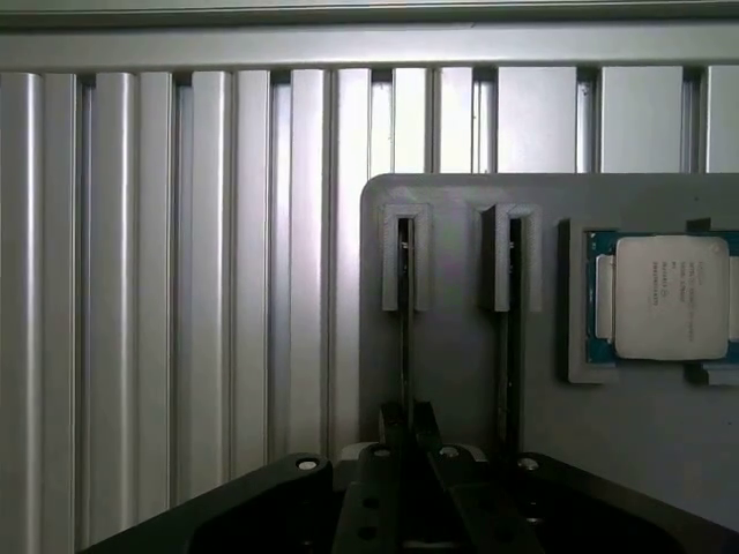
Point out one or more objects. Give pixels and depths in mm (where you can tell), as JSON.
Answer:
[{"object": "processor", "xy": [670, 296], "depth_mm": 151}, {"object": "slatted tabletop", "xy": [173, 289], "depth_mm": 183}, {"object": "ram", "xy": [403, 322]}]

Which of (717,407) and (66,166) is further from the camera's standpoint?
(66,166)

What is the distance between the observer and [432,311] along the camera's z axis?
0.168m

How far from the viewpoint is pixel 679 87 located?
172mm

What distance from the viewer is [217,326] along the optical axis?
181mm

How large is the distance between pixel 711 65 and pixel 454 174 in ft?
0.357

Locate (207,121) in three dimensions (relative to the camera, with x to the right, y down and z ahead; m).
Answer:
(-0.065, -0.065, 0.182)

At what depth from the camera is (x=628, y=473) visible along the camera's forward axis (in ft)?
0.540

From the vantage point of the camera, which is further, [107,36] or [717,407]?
[107,36]

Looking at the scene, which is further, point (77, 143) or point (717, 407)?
point (77, 143)

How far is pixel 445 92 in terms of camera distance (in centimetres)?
17.7

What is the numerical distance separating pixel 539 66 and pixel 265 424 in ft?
0.584

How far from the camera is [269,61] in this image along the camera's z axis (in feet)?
0.591

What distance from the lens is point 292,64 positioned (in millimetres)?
180

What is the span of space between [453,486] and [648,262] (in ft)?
0.357

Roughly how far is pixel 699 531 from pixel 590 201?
118 mm

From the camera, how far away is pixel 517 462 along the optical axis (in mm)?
103

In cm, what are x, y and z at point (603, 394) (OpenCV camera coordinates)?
(8.6, 4.1, 16.5)
